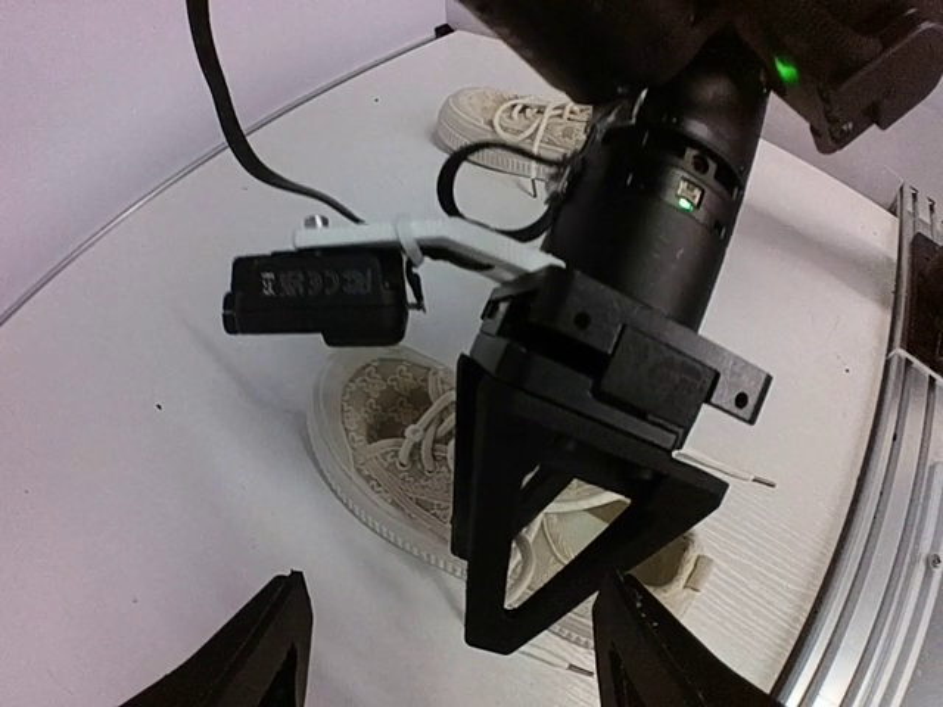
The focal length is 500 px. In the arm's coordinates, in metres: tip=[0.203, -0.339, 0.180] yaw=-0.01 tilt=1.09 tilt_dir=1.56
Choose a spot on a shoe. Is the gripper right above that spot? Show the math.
Shoe: pixel (541, 125)
Going straight down, the gripper lands at: (460, 618)
Gap right in the image ≈ 0.073 m
Gap up in the image ≈ 0.390 m
Image right, in the arm's axes = (cos(yaw), sin(yaw)) = (cos(-0.01), sin(-0.01)) = (1.000, -0.010)
Image up, in the arm's axes = (-sin(yaw), cos(yaw)) = (0.010, 1.000)
Move = gap right · image right + gap up · image up = 0.073 · (1.000, -0.010) + 0.390 · (0.010, 1.000) = (0.077, 0.389) m
Target = tip + move = (0.203, -0.339) + (0.077, 0.389) = (0.280, 0.050) m
Distance to move = √(0.077² + 0.389²) = 0.397 m
Lined up (within 0.02 m)? 0.397 ≥ 0.02, so no
